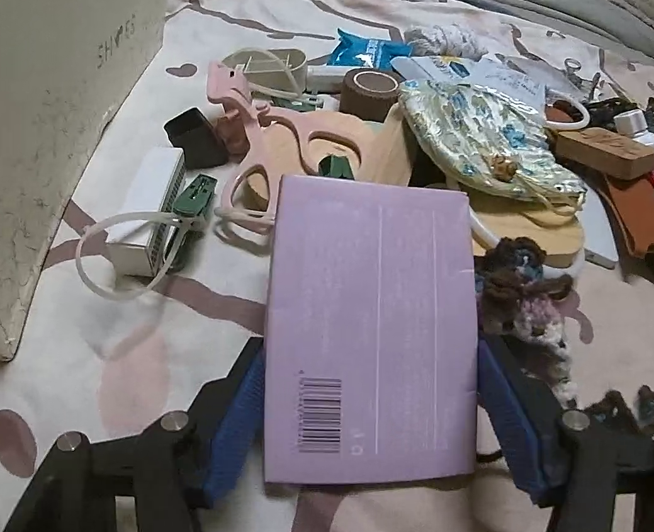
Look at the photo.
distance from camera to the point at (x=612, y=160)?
Depth: 7.5in.
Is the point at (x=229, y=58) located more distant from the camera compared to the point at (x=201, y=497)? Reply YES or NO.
YES
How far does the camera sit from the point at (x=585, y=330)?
It's 5.7in away.
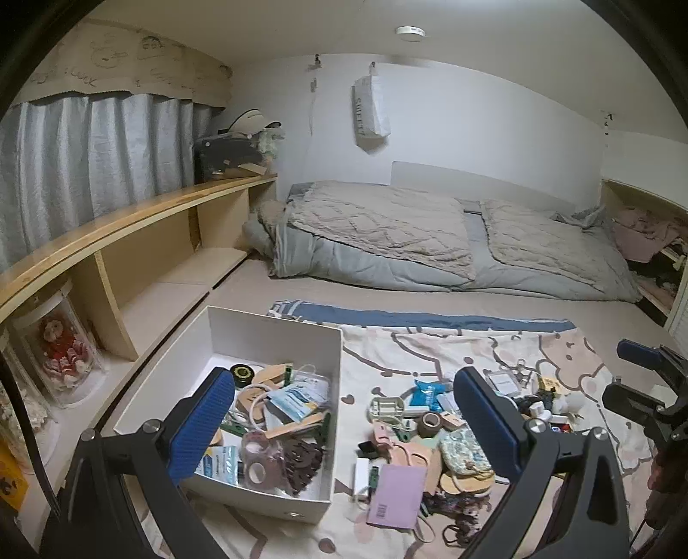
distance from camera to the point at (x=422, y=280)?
Depth: 34.5in.
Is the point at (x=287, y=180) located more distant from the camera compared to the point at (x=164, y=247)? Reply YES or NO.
YES
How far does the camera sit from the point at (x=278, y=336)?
It's 18.7in away.
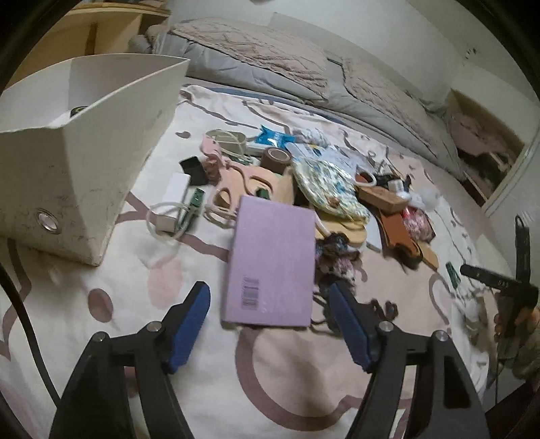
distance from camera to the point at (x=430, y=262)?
Depth: 9.7in.
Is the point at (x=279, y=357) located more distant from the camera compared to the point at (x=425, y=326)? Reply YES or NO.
NO
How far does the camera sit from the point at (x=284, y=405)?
It's 4.0in away.
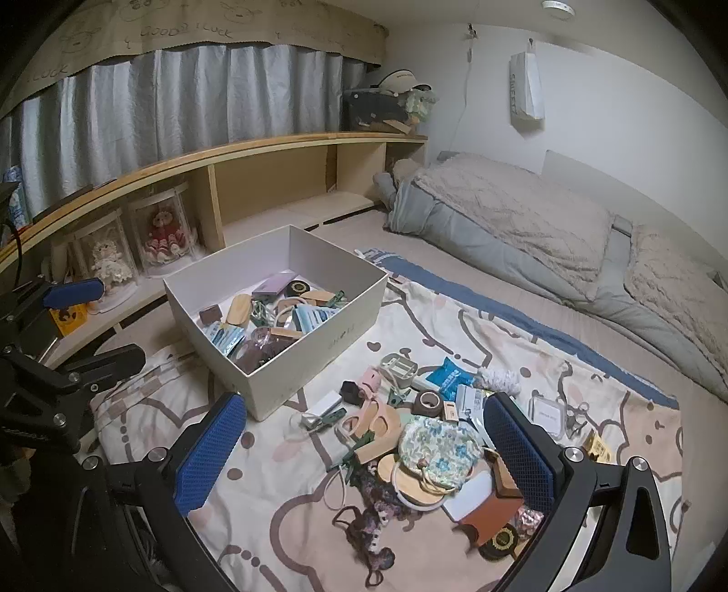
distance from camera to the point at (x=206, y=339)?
Depth: 12.4in.
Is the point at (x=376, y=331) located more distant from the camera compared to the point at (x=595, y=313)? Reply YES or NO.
NO
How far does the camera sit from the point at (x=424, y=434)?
It's 12.8in away.
